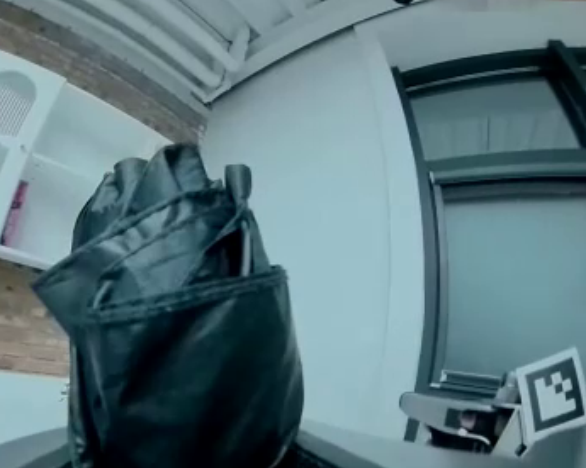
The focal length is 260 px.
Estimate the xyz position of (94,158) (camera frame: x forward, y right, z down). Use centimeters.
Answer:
(94.0, -85.8, -39.7)

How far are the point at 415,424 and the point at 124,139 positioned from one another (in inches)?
58.13

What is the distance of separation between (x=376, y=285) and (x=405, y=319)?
133 millimetres

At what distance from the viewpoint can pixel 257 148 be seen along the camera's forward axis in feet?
4.48

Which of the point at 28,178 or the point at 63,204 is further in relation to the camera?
the point at 63,204

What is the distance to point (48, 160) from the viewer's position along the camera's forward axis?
0.58 meters

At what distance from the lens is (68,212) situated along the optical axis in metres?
0.80

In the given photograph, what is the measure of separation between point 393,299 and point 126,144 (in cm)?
120.9

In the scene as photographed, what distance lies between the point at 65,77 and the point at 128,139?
0.56 metres

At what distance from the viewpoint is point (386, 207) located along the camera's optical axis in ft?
2.97

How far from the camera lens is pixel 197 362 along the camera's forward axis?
5.7 centimetres

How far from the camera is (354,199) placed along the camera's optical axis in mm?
979

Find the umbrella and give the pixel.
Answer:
(182,346)

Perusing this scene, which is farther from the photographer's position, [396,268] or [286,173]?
[286,173]

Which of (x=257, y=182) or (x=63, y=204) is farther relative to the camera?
(x=257, y=182)

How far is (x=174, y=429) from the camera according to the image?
50mm

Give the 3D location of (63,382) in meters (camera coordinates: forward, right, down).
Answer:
(0.636, -0.894, 0.592)

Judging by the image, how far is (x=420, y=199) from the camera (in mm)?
858
